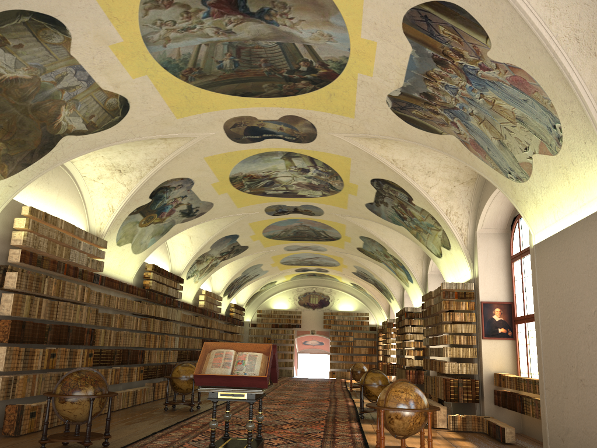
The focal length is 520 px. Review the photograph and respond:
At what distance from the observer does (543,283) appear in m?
9.46

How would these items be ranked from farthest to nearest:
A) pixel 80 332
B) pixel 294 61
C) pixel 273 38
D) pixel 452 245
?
pixel 452 245 > pixel 80 332 > pixel 294 61 > pixel 273 38

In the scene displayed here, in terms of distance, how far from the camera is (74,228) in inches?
522

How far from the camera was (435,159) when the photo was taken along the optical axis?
43.7 feet

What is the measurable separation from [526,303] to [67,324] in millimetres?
12161

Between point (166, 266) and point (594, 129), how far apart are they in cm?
1843

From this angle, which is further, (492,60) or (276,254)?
(276,254)

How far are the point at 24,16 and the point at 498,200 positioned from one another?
1111cm

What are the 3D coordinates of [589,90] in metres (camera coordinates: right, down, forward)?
(3.87, -1.91, 6.87)

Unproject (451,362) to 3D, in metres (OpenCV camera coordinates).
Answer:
(4.14, 3.46, 13.98)

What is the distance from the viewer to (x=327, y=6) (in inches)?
331

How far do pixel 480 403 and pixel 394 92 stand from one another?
28.1ft

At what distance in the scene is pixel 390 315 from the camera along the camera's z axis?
122 feet

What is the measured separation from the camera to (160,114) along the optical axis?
12.0m

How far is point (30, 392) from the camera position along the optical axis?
11.5 metres

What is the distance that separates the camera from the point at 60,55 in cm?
908

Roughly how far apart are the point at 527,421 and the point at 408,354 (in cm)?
865

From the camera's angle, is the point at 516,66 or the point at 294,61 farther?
the point at 294,61

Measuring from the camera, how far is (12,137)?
33.1 feet

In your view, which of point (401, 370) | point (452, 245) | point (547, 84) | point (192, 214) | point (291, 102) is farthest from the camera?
point (401, 370)

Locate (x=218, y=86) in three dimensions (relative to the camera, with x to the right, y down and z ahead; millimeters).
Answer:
(-1753, -3228, 11301)

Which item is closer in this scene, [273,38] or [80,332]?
[273,38]

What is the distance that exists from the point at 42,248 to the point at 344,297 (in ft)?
97.9
